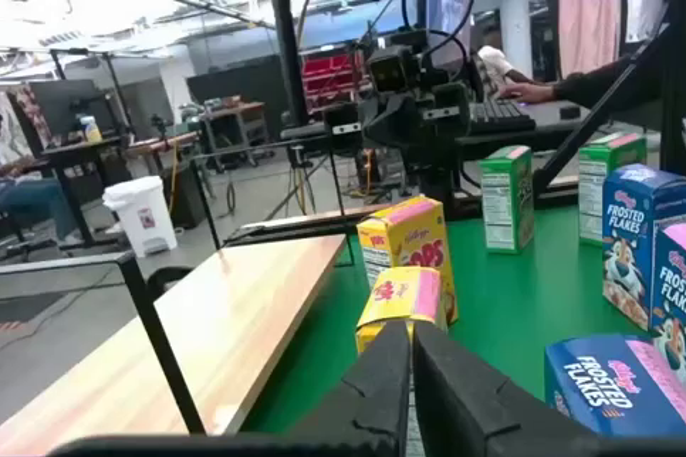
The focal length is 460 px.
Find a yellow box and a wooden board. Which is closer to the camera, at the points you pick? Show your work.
Yellow box: at (402, 236), depth ~ 39.3 cm
Wooden board: at (232, 310), depth ~ 46.8 cm
Comparison: 39.3 < 46.8
Answer: yellow box
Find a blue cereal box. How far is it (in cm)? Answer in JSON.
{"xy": [652, 197], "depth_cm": 34.5}
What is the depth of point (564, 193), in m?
0.720
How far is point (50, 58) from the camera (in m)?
4.101
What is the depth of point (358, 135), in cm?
59.9
